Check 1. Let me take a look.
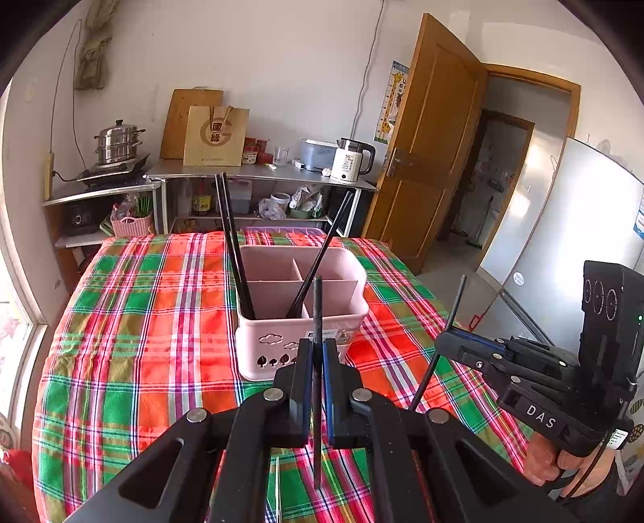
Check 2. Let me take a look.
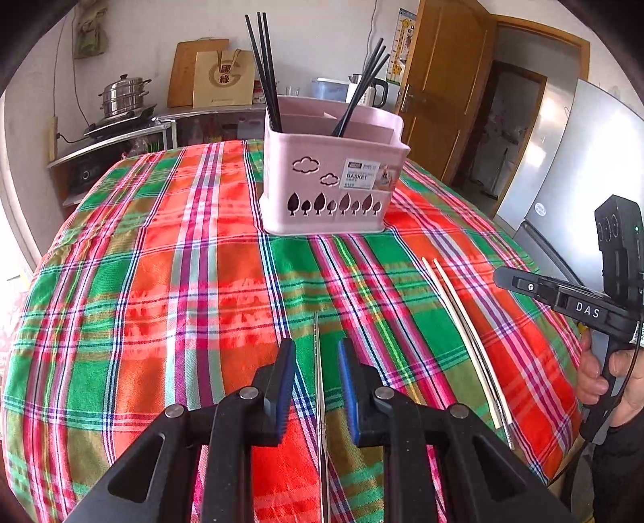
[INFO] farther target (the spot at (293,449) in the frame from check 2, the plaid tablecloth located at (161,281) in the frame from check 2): The plaid tablecloth located at (161,281) in the frame from check 2.
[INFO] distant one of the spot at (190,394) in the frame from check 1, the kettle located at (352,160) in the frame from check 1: The kettle located at (352,160) in the frame from check 1.
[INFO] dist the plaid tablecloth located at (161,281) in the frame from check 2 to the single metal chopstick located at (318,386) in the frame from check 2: 158 mm.
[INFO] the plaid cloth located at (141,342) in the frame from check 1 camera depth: 280 mm.
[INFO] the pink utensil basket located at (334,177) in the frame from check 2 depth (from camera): 230 mm.
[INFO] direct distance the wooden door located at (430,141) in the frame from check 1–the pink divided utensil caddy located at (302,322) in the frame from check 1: 1542 mm.
